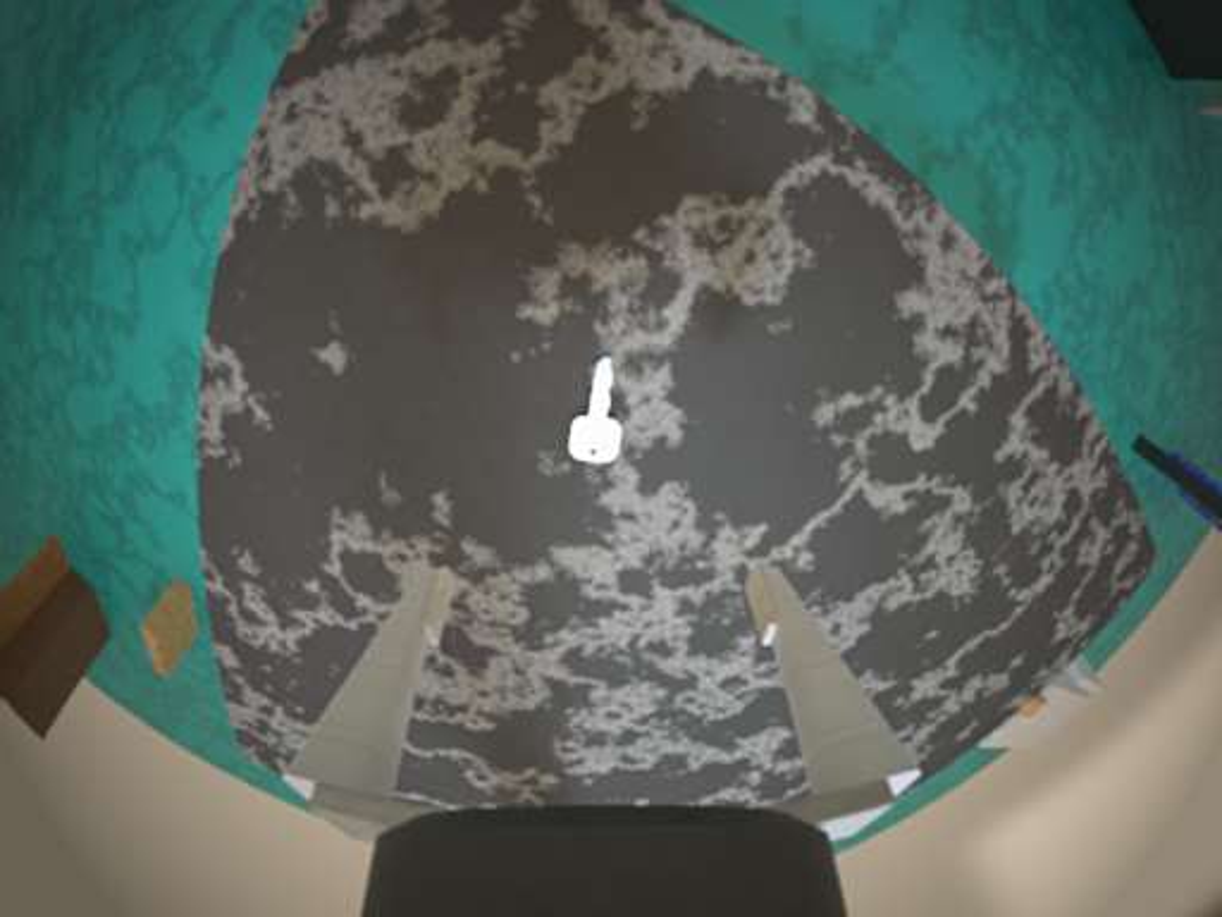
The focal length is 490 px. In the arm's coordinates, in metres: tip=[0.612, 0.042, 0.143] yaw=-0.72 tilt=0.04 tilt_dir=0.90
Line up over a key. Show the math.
Key: pixel (597, 421)
Going straight down, the gripper lands at: (599, 447)
Offset right in the picture ≈ -0.001 m
Offset up in the picture ≈ 0.011 m
Picture right, in the arm's axes = (cos(yaw), sin(yaw)) = (cos(-0.72), sin(-0.72)) = (0.752, -0.659)
Picture up, in the arm's axes = (-sin(yaw), cos(yaw)) = (0.659, 0.752)
Move = offset right × picture right + offset up × picture up = -0.001 × (0.752, -0.659) + 0.011 × (0.659, 0.752) = (0.006, 0.009) m
New position = tip + move = (0.612, 0.042) + (0.006, 0.009) = (0.618, 0.051) m
Distance to move = √(0.006² + 0.009²) = 0.011 m
Already lined up (within 0.02 m)? 0.011 < 0.02, so yes
